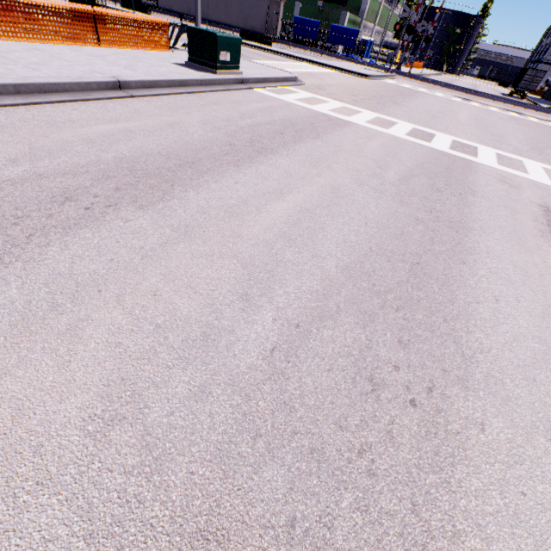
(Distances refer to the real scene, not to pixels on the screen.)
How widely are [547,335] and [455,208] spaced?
2861mm

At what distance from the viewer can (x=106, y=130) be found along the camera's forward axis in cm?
492

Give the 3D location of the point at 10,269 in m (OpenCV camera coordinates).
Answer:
(-2.24, -0.05, 2.33)

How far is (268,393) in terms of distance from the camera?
1.92 metres

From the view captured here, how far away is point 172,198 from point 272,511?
3.39m

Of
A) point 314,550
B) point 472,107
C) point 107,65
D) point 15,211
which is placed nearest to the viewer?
point 314,550

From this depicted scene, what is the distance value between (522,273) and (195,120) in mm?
6742

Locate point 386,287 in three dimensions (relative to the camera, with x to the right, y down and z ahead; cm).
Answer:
(122, 13, 302)

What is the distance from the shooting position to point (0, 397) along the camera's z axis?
163 cm

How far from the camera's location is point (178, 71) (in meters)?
8.95

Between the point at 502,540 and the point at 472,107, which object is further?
the point at 472,107

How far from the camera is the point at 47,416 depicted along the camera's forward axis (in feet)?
5.25

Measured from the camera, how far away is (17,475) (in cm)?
139

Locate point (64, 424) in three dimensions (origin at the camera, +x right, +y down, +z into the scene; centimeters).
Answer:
(-122, 86, 158)

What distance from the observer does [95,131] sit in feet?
15.8

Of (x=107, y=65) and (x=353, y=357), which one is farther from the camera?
(x=107, y=65)

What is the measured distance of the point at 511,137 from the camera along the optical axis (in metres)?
12.5

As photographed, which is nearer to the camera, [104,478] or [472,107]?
[104,478]

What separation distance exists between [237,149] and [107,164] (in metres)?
2.32

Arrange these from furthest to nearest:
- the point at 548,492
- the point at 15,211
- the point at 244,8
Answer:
the point at 244,8, the point at 15,211, the point at 548,492

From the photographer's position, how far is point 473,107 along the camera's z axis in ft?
65.1

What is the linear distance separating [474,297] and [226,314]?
2.81 metres

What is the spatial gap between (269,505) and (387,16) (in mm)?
80490
